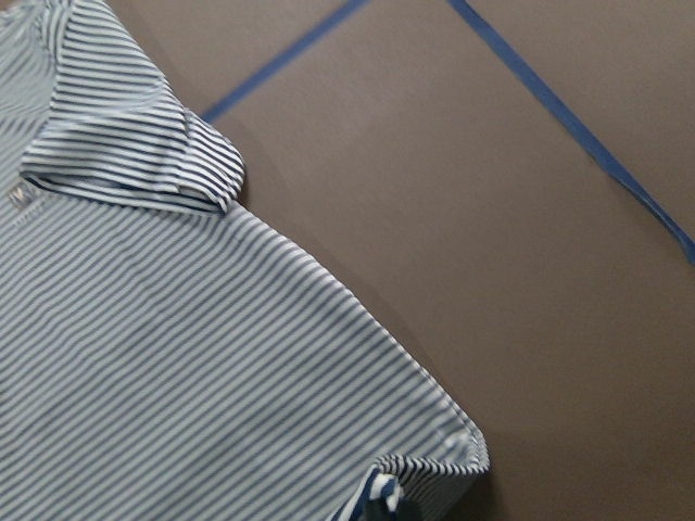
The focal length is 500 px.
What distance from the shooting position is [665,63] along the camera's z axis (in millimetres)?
306

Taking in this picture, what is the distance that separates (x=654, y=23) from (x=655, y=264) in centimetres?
15.4

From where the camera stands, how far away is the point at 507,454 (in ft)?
0.909

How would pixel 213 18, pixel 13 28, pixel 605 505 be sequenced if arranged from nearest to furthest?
pixel 605 505, pixel 213 18, pixel 13 28

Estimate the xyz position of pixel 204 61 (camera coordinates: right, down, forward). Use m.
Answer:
(-0.103, -0.141, 0.358)

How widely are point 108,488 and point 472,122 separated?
31.5 cm

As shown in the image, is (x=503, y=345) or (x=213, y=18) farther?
(x=213, y=18)

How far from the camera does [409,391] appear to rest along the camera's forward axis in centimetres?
27.8

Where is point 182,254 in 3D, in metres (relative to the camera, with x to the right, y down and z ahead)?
(-0.106, -0.003, 0.321)

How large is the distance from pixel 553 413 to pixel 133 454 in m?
0.245

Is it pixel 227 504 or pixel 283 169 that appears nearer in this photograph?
pixel 227 504

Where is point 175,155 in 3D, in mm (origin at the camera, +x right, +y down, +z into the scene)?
(-113, -67, 327)

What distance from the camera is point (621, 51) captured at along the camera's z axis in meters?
0.311

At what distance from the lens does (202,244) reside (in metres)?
0.321

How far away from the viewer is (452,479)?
0.250 metres

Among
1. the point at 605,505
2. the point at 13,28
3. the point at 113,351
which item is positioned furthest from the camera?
the point at 13,28

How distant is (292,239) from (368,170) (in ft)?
0.215

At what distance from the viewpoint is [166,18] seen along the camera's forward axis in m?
0.371

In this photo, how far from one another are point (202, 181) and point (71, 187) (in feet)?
0.323

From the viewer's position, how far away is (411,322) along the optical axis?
29.9 centimetres

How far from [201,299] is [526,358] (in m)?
0.197

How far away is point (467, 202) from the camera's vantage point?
12.12 inches

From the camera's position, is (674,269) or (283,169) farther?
(283,169)
